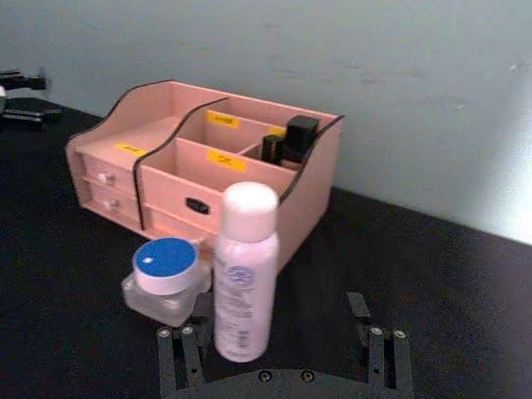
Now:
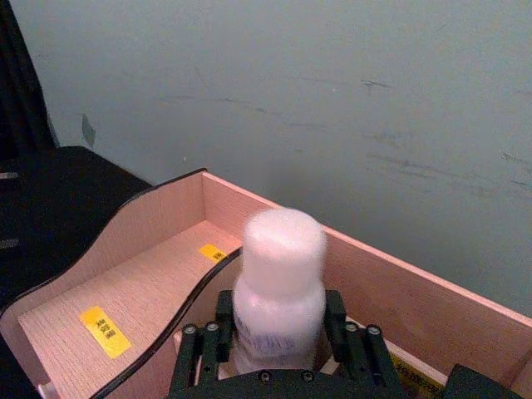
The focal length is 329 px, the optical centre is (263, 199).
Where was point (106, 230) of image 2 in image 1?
[119, 105]
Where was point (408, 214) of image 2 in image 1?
[293, 104]
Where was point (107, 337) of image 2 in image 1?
[133, 151]
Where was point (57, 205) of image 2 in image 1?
[37, 131]
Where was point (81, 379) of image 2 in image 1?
[124, 161]
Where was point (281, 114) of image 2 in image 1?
[217, 50]
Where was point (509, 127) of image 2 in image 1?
[332, 46]
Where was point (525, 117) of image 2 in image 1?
[337, 40]
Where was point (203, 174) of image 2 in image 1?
[171, 82]
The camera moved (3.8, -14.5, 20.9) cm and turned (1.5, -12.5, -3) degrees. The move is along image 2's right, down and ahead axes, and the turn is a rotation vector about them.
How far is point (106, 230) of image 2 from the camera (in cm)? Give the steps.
Match in image 1: (119, 105)
Lens distortion: small
Corrected for the turn = (119, 105) rotated by (-1.5, 12.5, 3) degrees = (203, 115)
Parallax in y = 115 - 230 = -115 px
Pixels from centre = 115 - 199 = -84 px
Depth = (focal length * move down - pixels from centre * move ahead) / parallax = (329 * (-14.5) - (-84) * 20.9) / (-115) = (-4770.5 - (-1755.6)) / (-115) = -3014.9 / (-115) = 26.2 cm
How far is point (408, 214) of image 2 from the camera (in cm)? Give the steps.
Match in image 1: (293, 104)
Lens distortion: small
Corrected for the turn = (293, 104) rotated by (-1.5, 12.5, 3) degrees = (373, 113)
Parallax in y = 113 - 214 = -101 px
Pixels from centre = 113 - 199 = -86 px
Depth = (focal length * move down - pixels from centre * move ahead) / parallax = (329 * (-14.5) - (-86) * 20.9) / (-101) = (-4770.5 - (-1797.4)) / (-101) = -2973.1 / (-101) = 29.4 cm
